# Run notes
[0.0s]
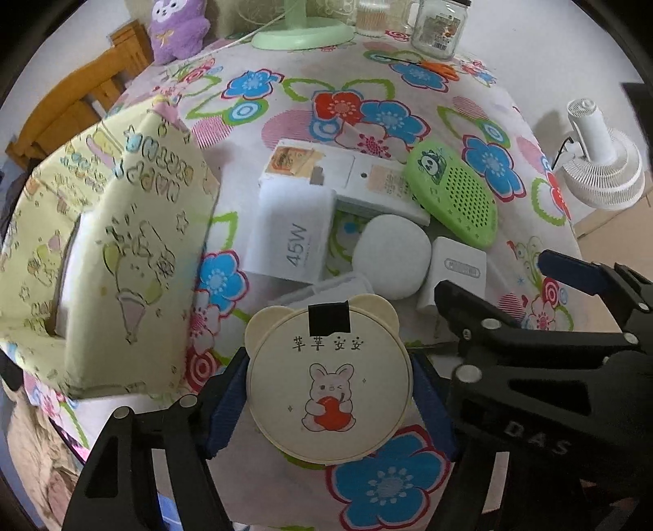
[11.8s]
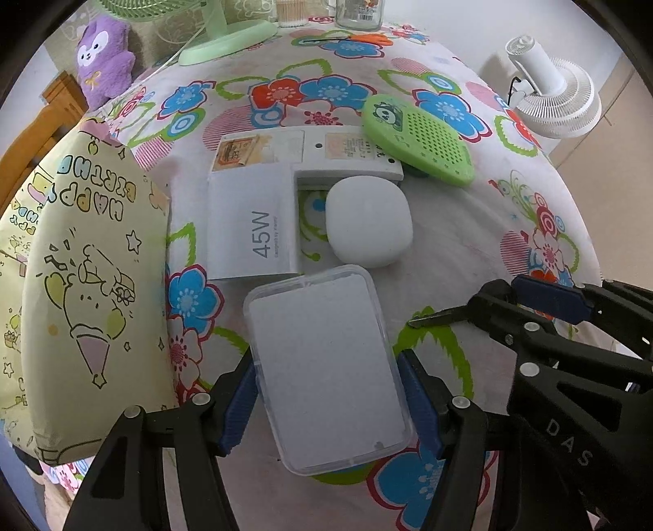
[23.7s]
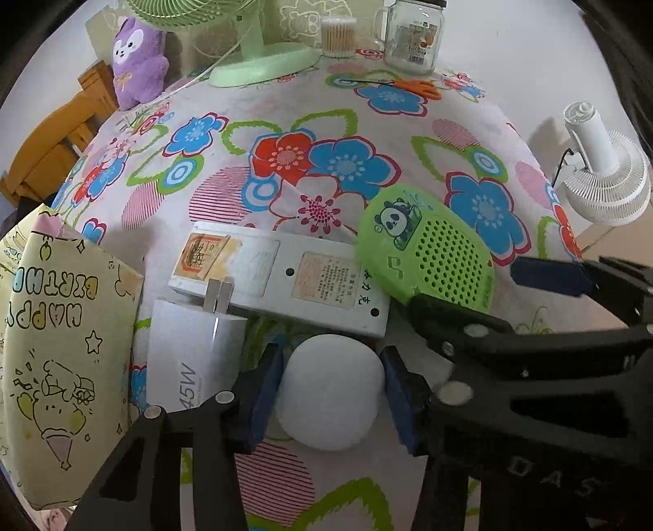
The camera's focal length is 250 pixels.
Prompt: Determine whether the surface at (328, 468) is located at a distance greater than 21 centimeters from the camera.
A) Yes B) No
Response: B) No

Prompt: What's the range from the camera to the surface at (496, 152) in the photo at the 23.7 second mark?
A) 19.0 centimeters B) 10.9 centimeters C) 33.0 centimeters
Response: A) 19.0 centimeters

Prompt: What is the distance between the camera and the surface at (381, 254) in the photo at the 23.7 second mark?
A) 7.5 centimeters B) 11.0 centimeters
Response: B) 11.0 centimeters

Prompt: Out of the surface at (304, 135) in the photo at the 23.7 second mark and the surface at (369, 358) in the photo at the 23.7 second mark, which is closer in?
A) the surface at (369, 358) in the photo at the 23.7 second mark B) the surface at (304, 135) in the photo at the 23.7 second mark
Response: A) the surface at (369, 358) in the photo at the 23.7 second mark

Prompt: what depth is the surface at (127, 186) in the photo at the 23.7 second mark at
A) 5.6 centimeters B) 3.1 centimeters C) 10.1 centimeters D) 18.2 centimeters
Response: D) 18.2 centimeters

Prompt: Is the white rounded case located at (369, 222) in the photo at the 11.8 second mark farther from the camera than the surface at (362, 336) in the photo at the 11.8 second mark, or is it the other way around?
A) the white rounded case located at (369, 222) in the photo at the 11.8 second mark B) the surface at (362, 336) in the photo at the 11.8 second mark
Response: A) the white rounded case located at (369, 222) in the photo at the 11.8 second mark

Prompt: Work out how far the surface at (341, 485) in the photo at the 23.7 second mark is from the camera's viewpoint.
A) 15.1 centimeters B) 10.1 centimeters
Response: B) 10.1 centimeters

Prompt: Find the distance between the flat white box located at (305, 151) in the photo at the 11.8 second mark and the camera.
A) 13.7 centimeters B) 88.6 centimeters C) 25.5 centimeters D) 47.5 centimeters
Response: A) 13.7 centimeters

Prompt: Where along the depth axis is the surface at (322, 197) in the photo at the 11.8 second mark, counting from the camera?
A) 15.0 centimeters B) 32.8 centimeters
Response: A) 15.0 centimeters

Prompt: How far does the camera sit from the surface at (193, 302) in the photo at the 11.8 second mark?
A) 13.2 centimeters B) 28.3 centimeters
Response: A) 13.2 centimeters

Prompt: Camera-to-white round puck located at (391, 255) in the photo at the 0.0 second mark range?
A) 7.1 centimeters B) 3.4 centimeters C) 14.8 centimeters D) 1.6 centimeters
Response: C) 14.8 centimeters

